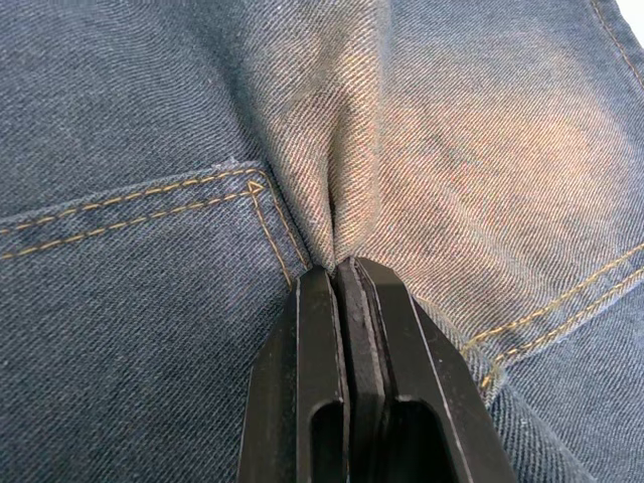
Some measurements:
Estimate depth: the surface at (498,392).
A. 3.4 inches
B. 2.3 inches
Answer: A
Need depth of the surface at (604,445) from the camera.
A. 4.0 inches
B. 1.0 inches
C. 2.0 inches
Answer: A
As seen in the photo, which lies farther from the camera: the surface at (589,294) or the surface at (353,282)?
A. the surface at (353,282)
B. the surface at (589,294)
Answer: B
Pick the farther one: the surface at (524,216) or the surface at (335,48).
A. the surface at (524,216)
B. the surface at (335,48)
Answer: A
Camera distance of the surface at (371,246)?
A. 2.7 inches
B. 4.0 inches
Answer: B
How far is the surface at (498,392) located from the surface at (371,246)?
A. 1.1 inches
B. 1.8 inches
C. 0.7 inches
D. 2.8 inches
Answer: B
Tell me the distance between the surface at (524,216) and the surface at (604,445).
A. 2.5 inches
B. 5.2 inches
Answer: A
